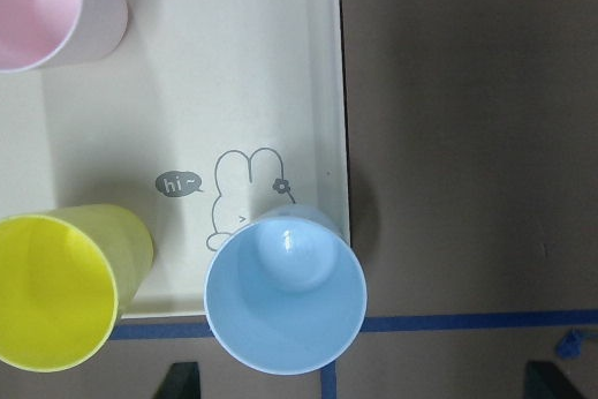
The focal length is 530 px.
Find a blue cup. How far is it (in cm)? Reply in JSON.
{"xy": [286, 294], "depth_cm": 32.9}
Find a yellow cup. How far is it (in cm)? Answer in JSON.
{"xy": [40, 290], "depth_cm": 29.8}
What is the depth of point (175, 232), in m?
0.335
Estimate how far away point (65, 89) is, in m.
0.320
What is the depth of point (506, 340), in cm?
34.5
